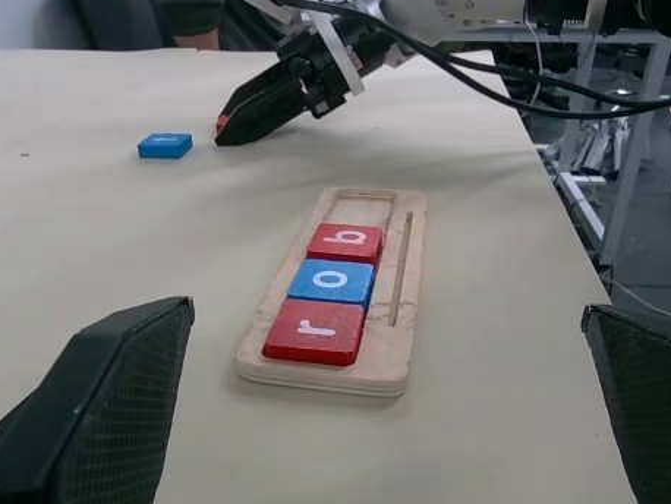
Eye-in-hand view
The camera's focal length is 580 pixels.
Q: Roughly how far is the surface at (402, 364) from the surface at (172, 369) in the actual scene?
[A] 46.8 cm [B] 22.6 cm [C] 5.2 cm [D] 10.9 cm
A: D
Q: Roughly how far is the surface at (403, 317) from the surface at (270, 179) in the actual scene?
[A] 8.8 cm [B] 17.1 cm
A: B
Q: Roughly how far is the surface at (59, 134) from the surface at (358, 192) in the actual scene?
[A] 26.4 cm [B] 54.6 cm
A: A
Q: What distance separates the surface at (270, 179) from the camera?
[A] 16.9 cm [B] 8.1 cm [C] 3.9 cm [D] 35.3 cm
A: D
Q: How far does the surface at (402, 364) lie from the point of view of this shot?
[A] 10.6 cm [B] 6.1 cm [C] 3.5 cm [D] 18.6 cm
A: D
